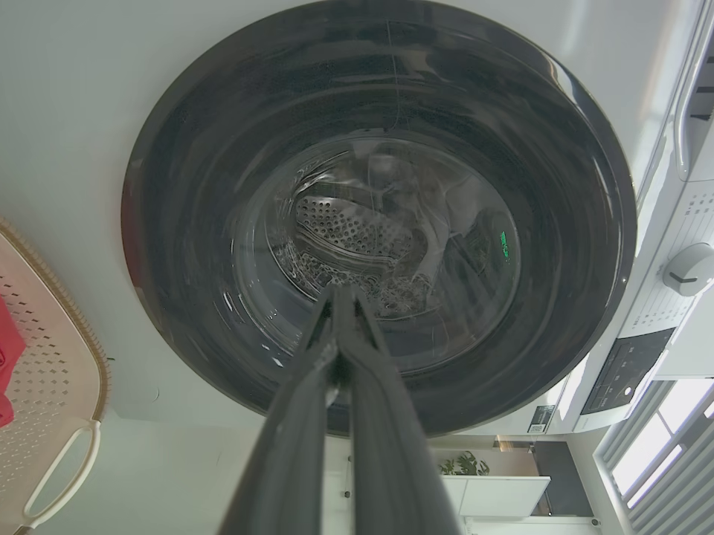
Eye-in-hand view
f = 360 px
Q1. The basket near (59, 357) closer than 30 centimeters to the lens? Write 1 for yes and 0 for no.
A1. 0

